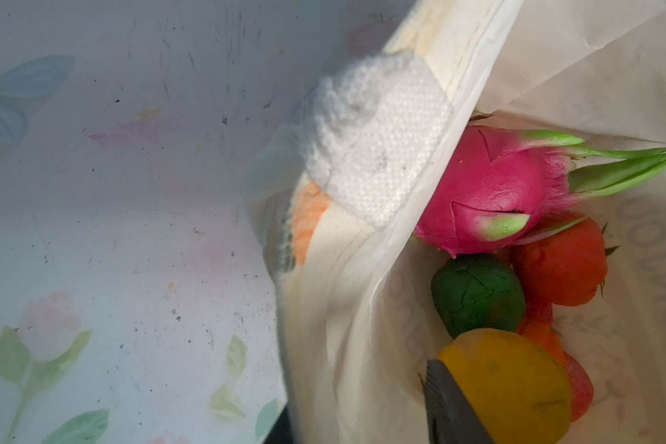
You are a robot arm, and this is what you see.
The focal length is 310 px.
**Is the green fruit at (476,285)'s pixel x-coordinate less than half the image width? Format: JSON**
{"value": "no"}

**If this photo were mirrored left to right, would the green fruit at (476,285) end up on the left half? Format: JSON**
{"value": "yes"}

**If someone blew on the dragon fruit at (512,178) from the side facing away from the middle of the photo, which way would it drift in the image, right or left? Format: JSON**
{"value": "left"}

**Bucketing x into two bins where bin 0 is the left half, which does the dragon fruit at (512,178) fall in, column 0 or column 1? Format: JSON**
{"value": "column 1"}

